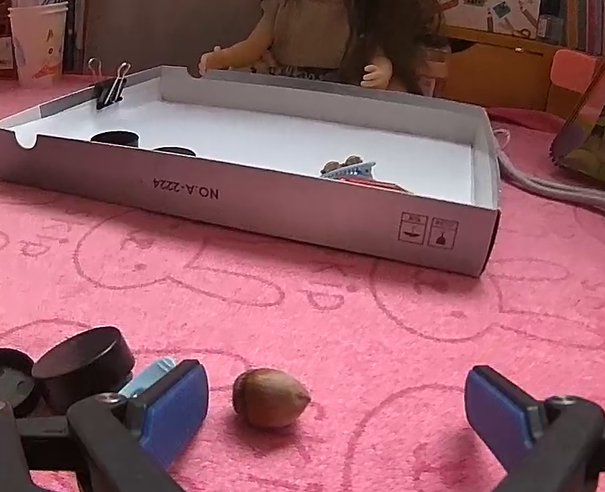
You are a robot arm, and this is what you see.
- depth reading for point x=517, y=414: 100 mm
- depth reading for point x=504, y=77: 538 mm
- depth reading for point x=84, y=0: 584 mm
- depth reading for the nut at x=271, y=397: 152 mm
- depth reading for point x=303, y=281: 234 mm
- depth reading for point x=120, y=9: 592 mm
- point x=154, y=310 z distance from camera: 208 mm
